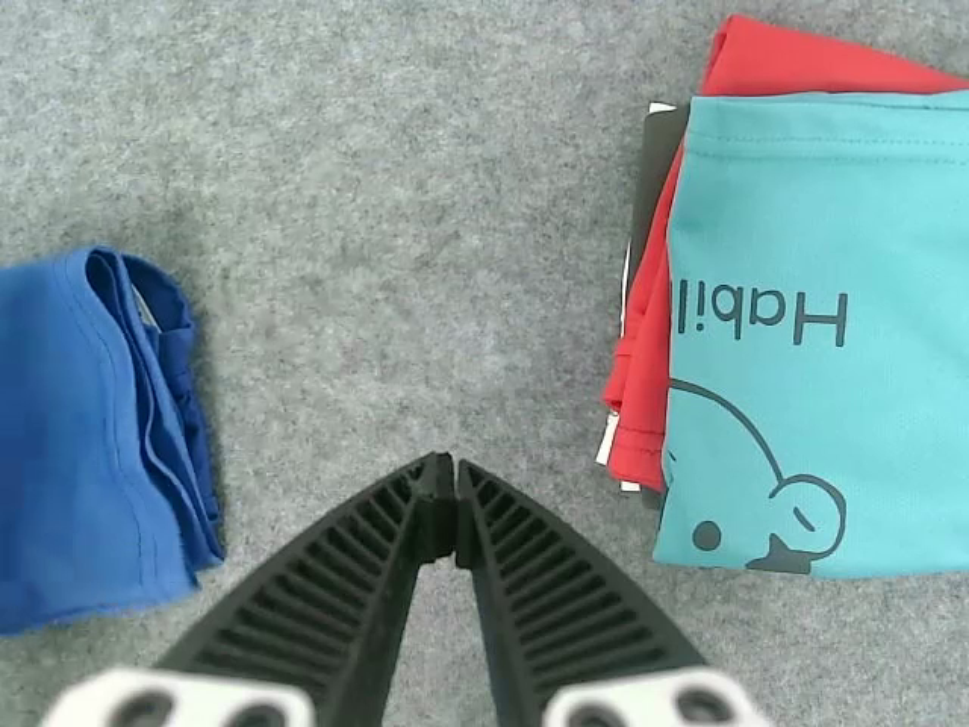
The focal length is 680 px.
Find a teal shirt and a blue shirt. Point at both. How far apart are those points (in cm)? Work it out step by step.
Teal shirt: at (818, 333), depth ≈ 23.6 cm
Blue shirt: at (76, 439), depth ≈ 28.0 cm
Gap across the image ≈ 28.6 cm
Depth gap = 28.0 − 23.6 = 4.4 cm
Total distance = √(gap across the image² + depth gap²) = √(28.6² + 4.4²) = 28.9 cm
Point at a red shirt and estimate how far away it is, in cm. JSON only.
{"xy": [788, 62], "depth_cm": 24.5}
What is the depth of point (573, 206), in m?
0.308
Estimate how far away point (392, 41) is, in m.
0.312
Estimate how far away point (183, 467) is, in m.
0.285
